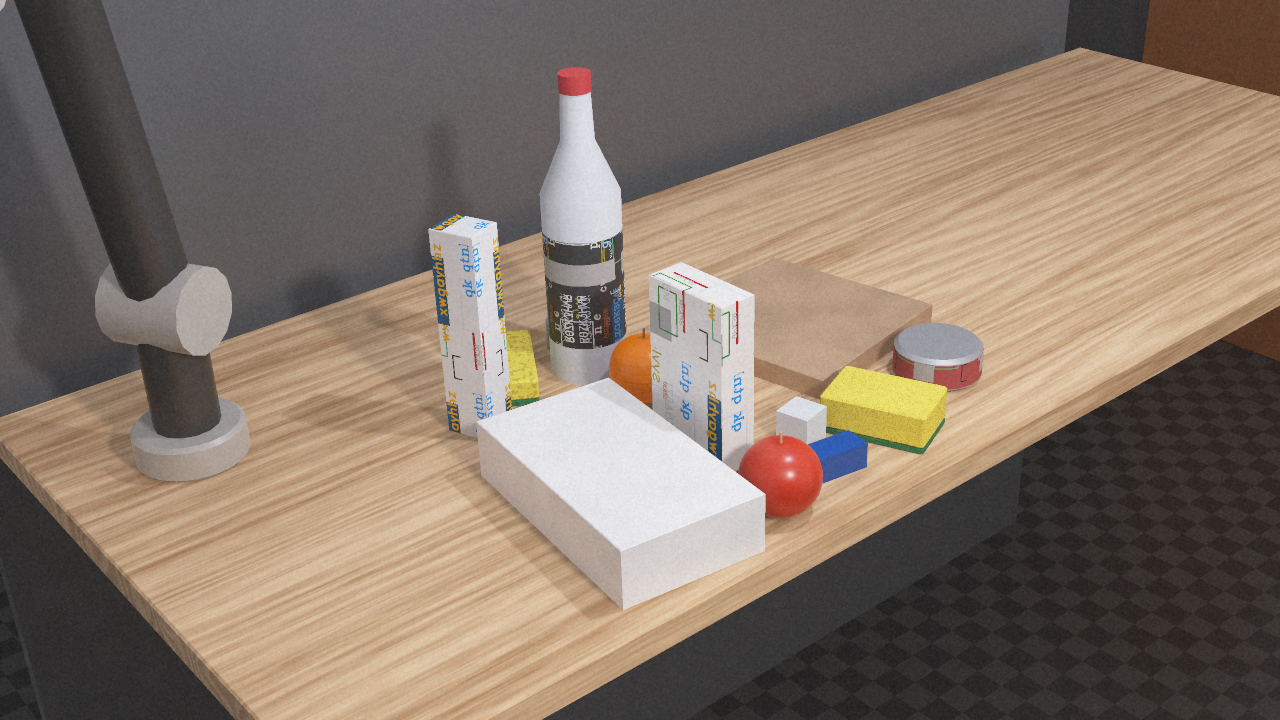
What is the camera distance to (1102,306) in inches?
62.90

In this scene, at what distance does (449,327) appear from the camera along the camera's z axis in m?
1.356

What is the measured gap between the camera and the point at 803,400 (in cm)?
137.8

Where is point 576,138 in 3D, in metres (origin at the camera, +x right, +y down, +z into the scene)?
(-0.058, -0.201, 1.386)

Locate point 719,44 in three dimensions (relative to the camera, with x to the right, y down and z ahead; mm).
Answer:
(101, -402, 1947)

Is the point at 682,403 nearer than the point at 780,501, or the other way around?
the point at 780,501

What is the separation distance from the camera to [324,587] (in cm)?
120.5

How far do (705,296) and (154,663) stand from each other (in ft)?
2.808

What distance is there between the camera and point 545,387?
148.1cm

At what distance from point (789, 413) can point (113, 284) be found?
592 mm

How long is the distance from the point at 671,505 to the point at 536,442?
5.90 inches

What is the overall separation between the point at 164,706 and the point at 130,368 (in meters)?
0.427

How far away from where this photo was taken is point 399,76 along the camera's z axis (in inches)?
65.31

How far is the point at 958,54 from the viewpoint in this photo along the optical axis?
2.266 m

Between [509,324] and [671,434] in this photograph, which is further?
[509,324]

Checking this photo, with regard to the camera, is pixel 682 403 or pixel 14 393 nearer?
pixel 682 403

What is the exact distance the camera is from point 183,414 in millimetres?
1338
